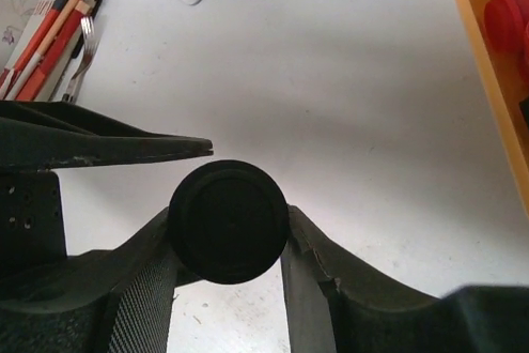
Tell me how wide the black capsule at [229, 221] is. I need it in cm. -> 3.6 centimetres
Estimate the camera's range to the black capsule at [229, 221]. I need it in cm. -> 12.6 centimetres
